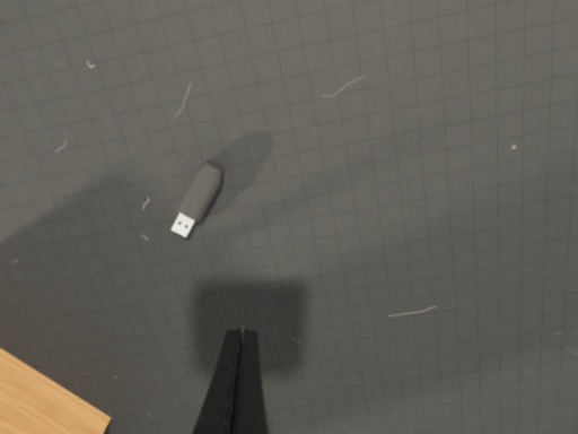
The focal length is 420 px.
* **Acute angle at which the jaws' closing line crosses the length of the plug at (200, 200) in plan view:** 62 degrees
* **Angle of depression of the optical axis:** 66 degrees
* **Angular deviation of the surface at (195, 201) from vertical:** 89 degrees
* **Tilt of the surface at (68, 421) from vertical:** 0 degrees
